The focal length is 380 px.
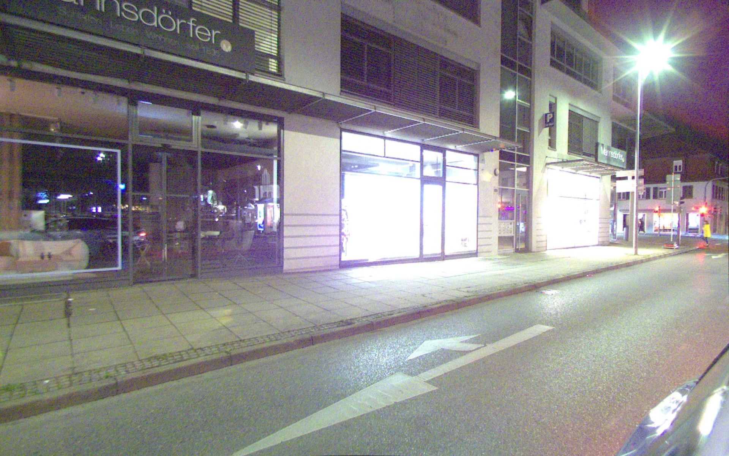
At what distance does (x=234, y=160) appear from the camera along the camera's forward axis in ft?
41.6

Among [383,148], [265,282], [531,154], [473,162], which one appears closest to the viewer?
[265,282]

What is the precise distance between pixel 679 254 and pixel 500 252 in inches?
366

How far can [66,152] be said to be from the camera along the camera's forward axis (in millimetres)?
13853

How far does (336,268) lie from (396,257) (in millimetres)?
2331

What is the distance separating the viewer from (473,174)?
13639mm

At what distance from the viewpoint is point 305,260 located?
29.8 feet

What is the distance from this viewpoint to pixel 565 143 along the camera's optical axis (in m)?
17.6

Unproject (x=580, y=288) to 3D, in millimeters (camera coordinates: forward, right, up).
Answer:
(8220, 4819, -1372)

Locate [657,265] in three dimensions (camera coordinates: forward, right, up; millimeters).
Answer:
(12736, 10053, -1361)

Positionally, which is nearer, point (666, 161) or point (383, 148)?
point (383, 148)

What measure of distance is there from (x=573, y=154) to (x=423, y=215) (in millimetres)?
10455

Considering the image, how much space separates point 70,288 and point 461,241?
1239 cm

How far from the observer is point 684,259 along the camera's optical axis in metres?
14.7

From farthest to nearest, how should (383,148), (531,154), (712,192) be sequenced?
(712,192) → (531,154) → (383,148)

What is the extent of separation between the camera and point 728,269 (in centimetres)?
1179

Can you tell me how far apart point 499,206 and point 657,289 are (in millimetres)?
6410

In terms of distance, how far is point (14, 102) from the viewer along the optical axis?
7652 millimetres

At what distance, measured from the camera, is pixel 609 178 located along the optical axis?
20.9 metres

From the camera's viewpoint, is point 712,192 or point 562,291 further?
point 712,192

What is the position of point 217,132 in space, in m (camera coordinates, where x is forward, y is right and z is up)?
(10.44, -3.94, 2.42)

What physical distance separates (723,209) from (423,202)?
44.5 meters
